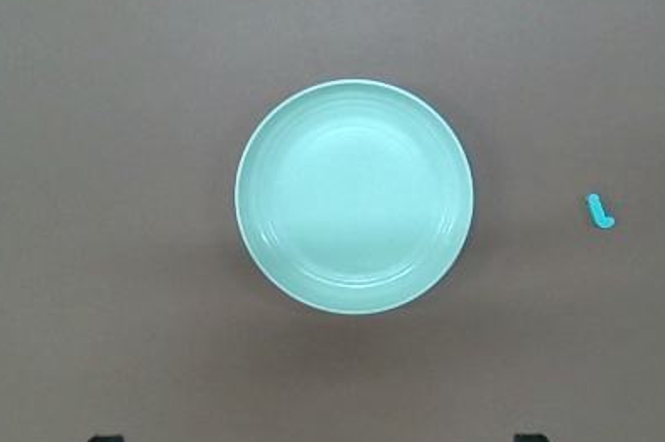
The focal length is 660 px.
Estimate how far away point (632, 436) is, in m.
0.60
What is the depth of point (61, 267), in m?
0.58
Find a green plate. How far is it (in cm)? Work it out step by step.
Pixel: (355, 186)
Opposite edges: (235, 196), (471, 196)
Size in pixels = 471 - 235 = 236 px
Physical size ≈ 19.7 cm
Depth = focal length * physical size / size in pixels = 660 * 19.7 / 236 = 55.1 cm
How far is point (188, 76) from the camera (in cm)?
55.4
